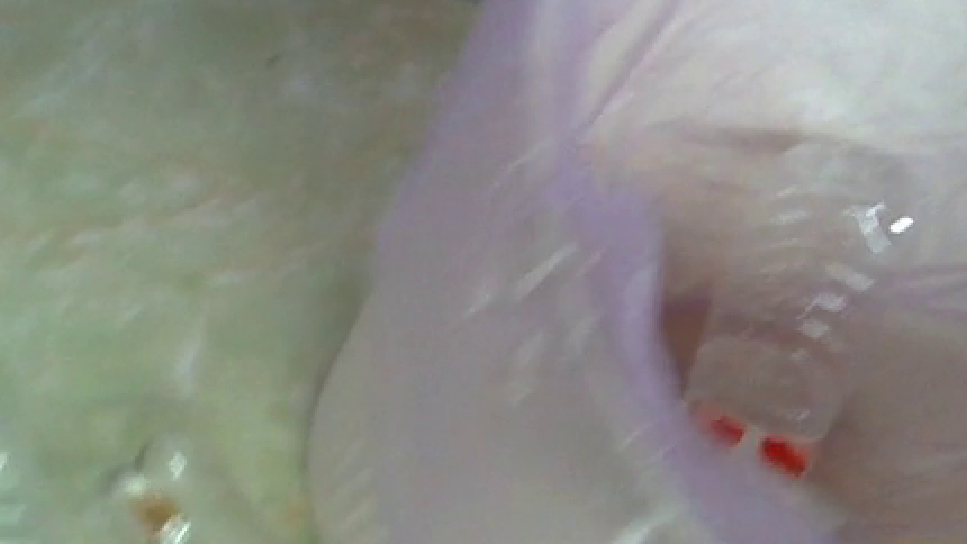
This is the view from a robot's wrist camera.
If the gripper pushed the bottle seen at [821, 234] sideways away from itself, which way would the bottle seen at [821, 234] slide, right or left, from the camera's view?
right

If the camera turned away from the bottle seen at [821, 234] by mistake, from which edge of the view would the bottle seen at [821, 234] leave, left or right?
right

